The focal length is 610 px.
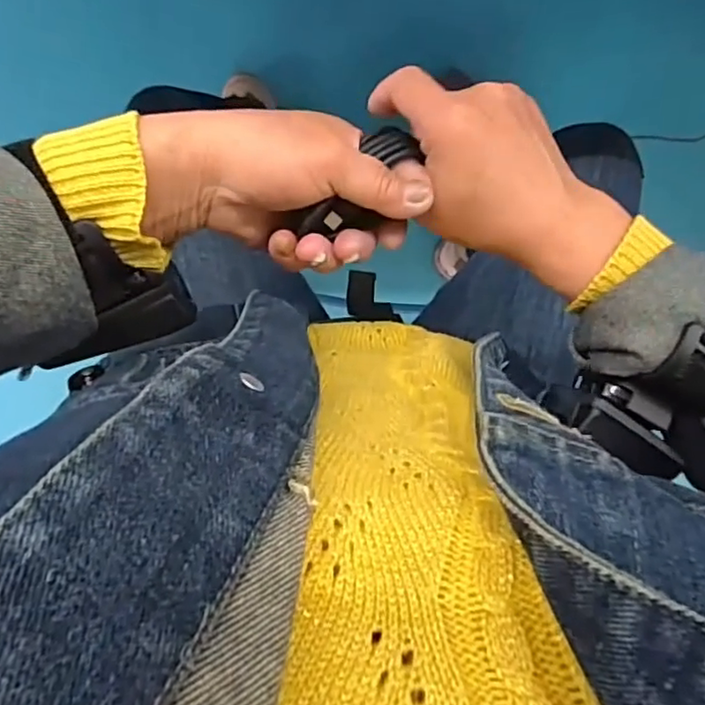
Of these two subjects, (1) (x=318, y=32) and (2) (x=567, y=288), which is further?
(1) (x=318, y=32)

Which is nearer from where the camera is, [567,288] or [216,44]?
[567,288]

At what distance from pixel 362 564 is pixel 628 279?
0.17m

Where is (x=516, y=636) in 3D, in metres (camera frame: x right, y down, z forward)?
(0.039, 0.064, 0.153)

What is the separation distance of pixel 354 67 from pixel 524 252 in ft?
3.04

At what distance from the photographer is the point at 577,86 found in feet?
3.39

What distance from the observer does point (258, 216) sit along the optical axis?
273mm

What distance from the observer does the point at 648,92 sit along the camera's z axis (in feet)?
3.38

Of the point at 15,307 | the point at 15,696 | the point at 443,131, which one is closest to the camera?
the point at 15,696

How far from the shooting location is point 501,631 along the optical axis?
0.506 ft

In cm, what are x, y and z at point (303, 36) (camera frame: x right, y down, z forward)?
(-8.8, -56.5, 102.3)

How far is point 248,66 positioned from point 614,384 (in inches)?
39.80

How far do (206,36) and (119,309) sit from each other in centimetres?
96.3

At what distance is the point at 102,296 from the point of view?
0.839 feet

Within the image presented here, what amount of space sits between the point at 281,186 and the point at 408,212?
0.190 feet

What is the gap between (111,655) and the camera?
0.348ft

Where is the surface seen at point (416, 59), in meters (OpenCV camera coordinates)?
(0.114, -0.526, 1.024)

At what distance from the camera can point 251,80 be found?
0.98 meters

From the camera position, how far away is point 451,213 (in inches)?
10.59

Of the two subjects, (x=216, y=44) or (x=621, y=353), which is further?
(x=216, y=44)

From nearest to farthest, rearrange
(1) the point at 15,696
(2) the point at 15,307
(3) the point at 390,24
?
(1) the point at 15,696, (2) the point at 15,307, (3) the point at 390,24

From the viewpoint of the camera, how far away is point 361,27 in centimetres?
101.0

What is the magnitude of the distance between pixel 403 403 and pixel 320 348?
75mm
